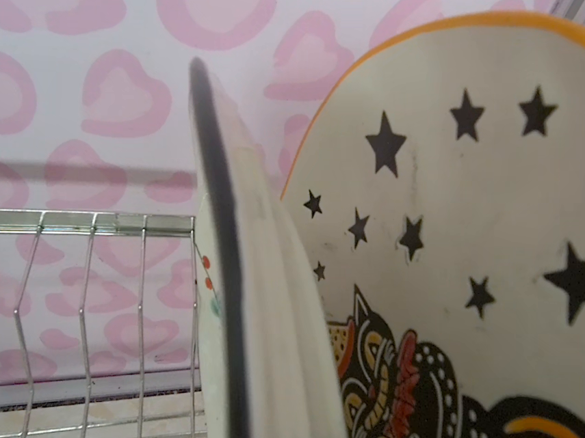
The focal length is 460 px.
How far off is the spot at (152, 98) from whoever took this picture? 322 mm
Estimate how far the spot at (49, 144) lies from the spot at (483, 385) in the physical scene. 322 mm
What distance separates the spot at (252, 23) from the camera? 298 mm
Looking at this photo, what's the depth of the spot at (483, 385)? 109 mm
